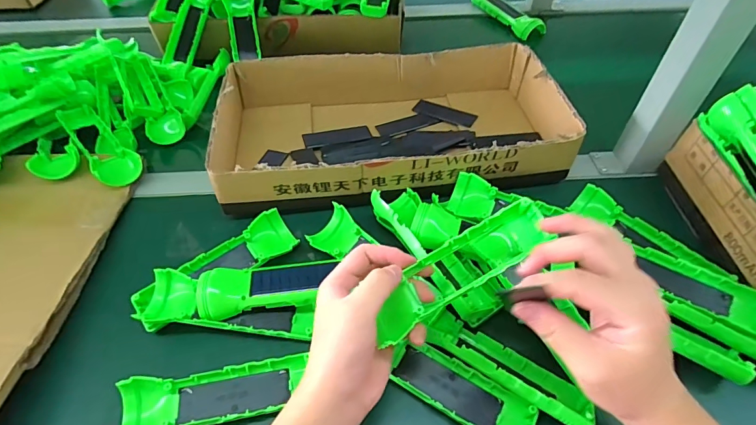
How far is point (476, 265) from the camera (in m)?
0.309
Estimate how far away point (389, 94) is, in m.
0.475
